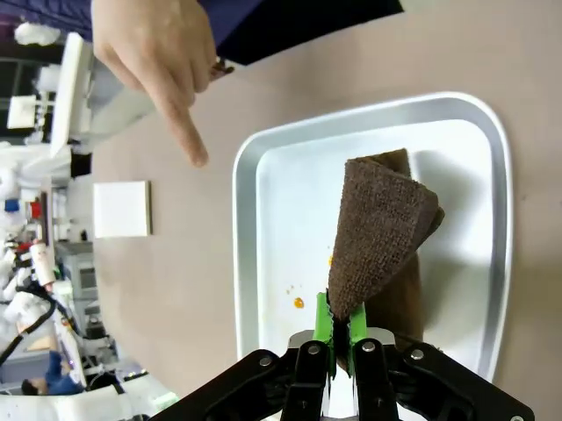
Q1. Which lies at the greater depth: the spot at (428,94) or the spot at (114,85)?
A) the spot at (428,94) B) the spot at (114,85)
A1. B

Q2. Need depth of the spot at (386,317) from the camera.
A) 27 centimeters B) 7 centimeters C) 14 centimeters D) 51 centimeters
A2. C

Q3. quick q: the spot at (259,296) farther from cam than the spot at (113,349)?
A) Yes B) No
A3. B

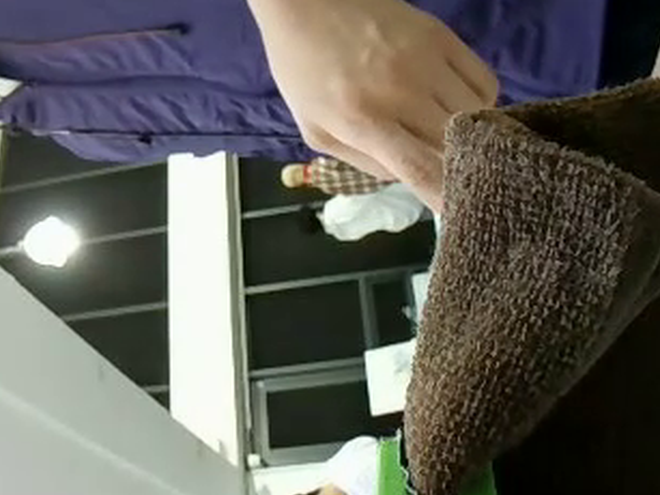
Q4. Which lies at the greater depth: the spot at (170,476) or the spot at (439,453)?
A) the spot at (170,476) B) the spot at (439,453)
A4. A

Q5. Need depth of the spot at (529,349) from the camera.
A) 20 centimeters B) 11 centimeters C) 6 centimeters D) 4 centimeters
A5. B

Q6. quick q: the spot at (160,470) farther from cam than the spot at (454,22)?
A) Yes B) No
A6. A

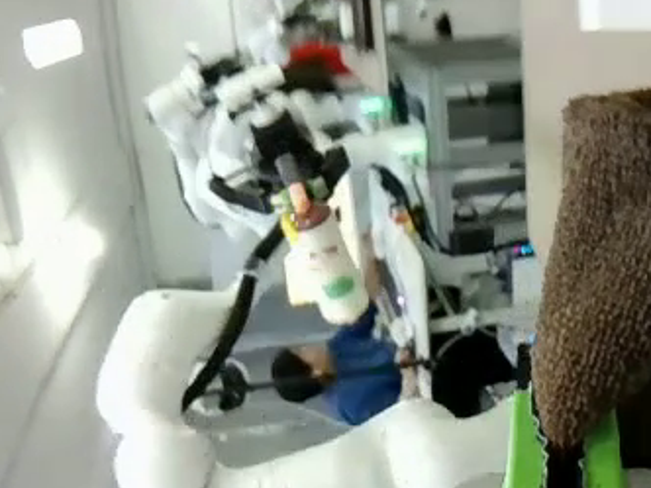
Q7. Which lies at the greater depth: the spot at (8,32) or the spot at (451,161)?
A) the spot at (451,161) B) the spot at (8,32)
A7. B

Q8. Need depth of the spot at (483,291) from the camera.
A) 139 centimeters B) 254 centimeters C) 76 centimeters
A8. B

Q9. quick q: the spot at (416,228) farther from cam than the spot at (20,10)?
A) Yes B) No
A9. B

